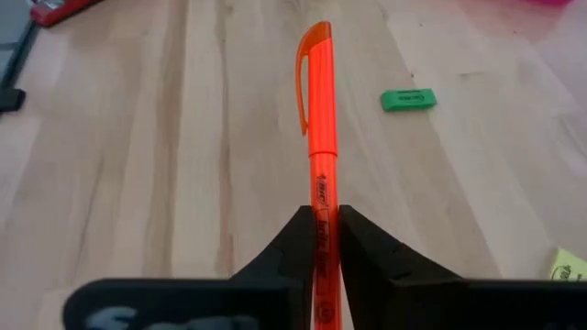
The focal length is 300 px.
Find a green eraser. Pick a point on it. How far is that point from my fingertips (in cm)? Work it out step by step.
Where the fingertips would meet: at (323, 217), depth ≈ 10.9 cm
Green eraser: at (400, 100), depth ≈ 27.7 cm
Ahead = object depth − fingertip depth = 27.7 − 10.9 = 16.8 cm
Right of the fingertips ≈ 8.9 cm
Down from the fingertips ≈ -8.0 cm
Straight-line distance = √(ahead² + right² + down²) = √(16.8² + 8.9² + (-8.0)²) = 20.6 cm
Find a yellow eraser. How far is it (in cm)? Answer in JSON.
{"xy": [570, 267], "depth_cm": 20.1}
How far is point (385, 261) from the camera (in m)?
0.065
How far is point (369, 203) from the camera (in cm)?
23.6
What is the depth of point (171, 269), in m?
0.218
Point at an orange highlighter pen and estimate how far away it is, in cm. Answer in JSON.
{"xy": [315, 49], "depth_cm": 12.5}
